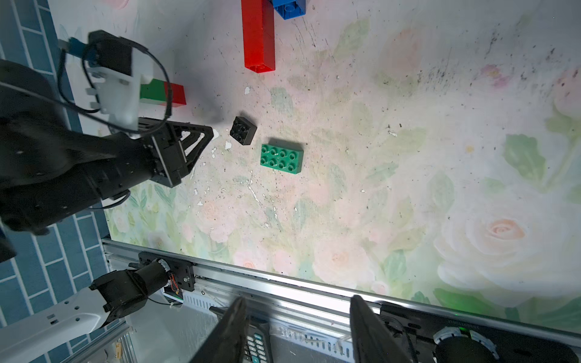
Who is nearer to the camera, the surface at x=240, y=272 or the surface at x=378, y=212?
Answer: The surface at x=378, y=212.
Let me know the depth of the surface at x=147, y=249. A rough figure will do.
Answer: About 554 millimeters.
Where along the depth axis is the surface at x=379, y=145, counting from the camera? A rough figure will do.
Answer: About 267 millimeters.
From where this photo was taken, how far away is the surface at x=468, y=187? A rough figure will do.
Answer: About 236 millimeters.
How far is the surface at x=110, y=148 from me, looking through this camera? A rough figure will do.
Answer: About 218 millimeters.
